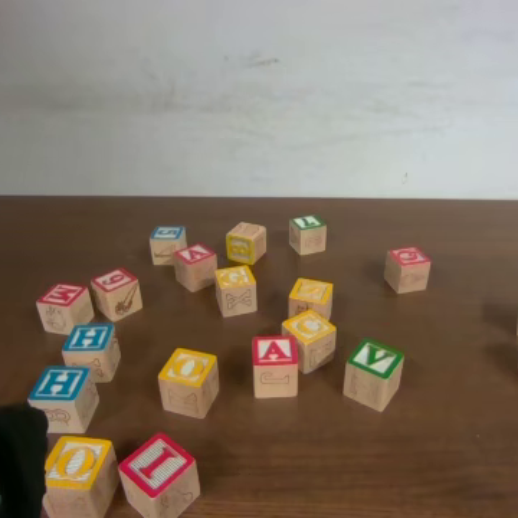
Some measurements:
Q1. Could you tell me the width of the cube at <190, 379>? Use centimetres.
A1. about 4.1cm

